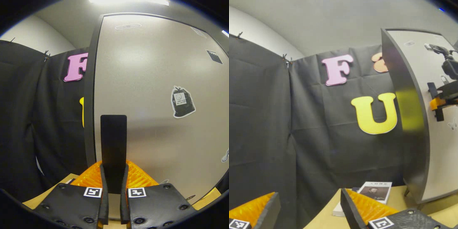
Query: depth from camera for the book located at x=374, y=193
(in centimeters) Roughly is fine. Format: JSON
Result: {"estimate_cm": 63}
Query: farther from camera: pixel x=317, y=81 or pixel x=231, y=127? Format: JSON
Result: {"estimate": "pixel x=317, y=81"}
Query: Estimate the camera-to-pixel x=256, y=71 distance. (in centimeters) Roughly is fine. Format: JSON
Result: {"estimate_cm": 83}
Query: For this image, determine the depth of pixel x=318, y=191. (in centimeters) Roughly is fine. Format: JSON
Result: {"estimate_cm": 100}
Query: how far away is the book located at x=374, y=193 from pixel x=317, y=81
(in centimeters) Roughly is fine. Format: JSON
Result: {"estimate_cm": 110}
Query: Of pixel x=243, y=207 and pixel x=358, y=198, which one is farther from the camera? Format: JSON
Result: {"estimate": "pixel x=358, y=198"}
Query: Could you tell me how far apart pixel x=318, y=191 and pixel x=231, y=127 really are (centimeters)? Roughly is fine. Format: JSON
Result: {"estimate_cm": 94}
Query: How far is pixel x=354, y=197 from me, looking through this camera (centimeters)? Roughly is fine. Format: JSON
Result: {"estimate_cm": 11}
